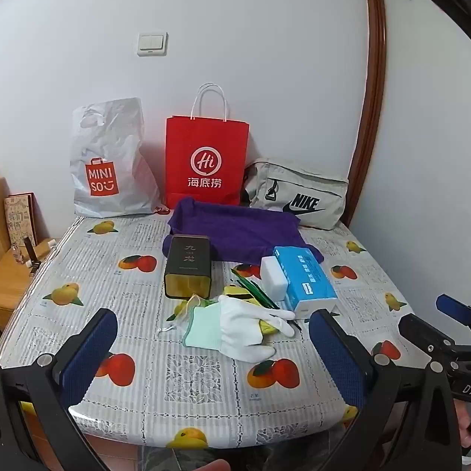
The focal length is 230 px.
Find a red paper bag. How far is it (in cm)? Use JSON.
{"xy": [206, 161], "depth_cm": 61.2}
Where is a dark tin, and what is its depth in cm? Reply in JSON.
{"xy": [187, 266], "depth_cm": 39.2}
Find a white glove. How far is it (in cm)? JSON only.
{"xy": [247, 331], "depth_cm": 30.7}
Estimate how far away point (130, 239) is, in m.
0.539
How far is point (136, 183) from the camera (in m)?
0.554
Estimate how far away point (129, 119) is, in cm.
46.0
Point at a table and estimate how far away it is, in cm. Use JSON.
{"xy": [143, 407], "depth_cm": 23.6}
